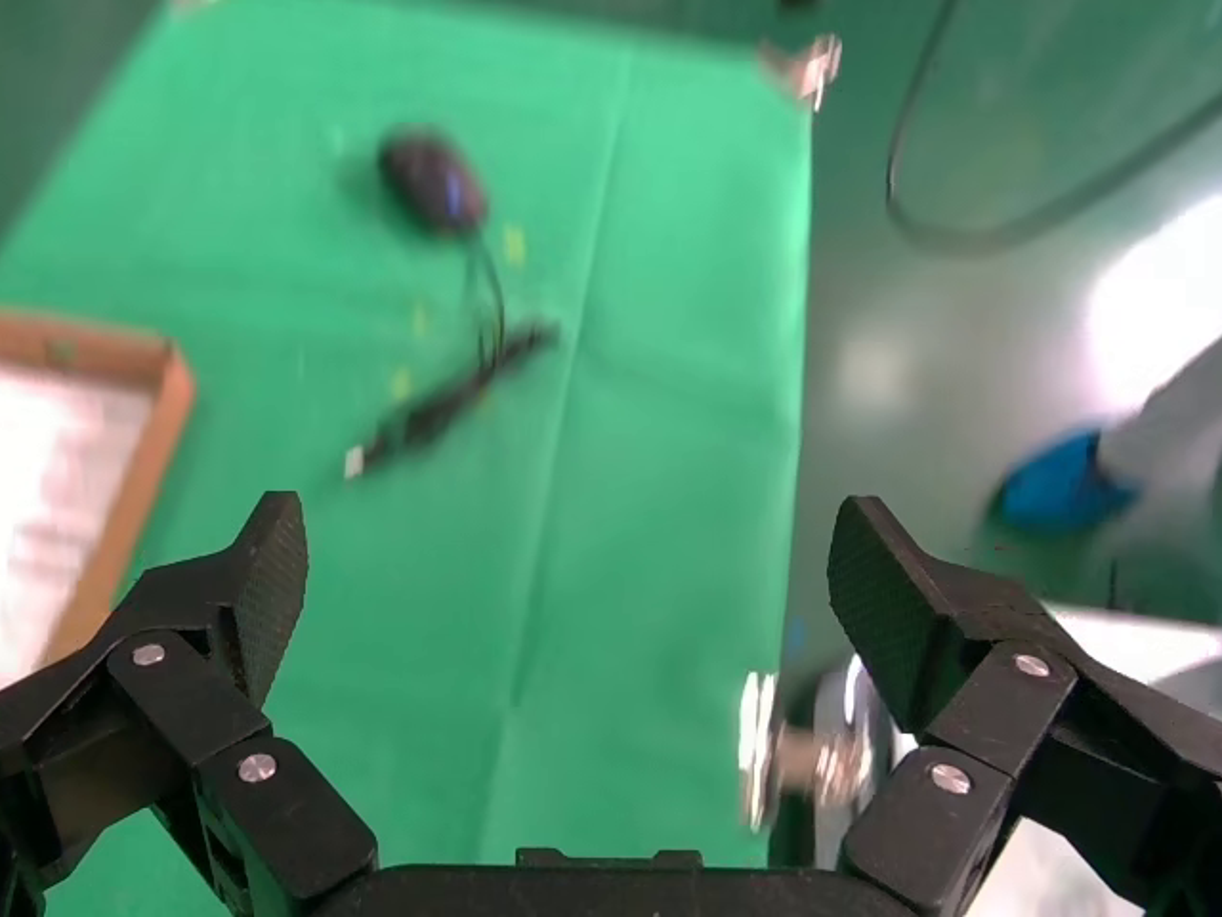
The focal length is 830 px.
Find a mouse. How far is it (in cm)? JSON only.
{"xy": [434, 182], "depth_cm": 57.5}
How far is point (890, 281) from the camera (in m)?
0.737
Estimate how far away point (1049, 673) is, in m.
0.102
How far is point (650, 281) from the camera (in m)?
0.570
